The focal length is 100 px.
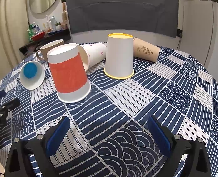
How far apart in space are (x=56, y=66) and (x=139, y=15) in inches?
37.48

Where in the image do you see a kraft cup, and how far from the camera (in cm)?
[146, 49], 25.5 cm

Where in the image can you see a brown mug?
(52, 49)

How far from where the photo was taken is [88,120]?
5.60 inches

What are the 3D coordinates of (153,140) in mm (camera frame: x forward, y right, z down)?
(112, 63, 73)

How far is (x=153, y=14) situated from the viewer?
65.1 centimetres

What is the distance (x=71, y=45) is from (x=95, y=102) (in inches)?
4.32

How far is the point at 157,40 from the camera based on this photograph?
32.22 inches

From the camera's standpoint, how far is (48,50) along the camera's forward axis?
271 mm

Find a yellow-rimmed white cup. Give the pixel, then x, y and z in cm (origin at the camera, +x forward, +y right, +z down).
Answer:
(119,56), at (18.8, 2.1, -6.6)

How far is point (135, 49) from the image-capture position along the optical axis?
0.266 meters

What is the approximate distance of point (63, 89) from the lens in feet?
0.496

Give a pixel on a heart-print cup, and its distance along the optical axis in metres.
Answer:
(94, 52), 0.223 metres

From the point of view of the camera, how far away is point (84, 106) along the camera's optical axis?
163mm

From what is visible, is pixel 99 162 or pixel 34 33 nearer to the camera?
pixel 99 162

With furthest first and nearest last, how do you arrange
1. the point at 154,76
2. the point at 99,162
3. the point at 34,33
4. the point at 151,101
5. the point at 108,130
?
the point at 34,33, the point at 154,76, the point at 151,101, the point at 108,130, the point at 99,162

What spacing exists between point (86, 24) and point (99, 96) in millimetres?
978

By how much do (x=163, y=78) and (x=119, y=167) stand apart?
0.217 metres

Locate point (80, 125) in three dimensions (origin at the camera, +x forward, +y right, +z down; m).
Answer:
(0.135, -0.044, 0.056)

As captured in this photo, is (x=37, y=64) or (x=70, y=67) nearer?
(x=70, y=67)

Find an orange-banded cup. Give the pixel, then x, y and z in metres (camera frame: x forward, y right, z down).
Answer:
[69,73], at (0.138, -0.061, -0.023)

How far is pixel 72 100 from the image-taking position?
0.547ft
